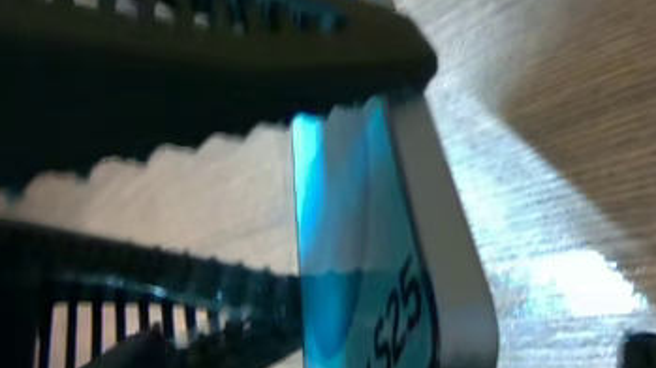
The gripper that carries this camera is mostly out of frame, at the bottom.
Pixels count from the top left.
How far do the arm's fingertips sit from the phone?
Estimated at 20 mm.

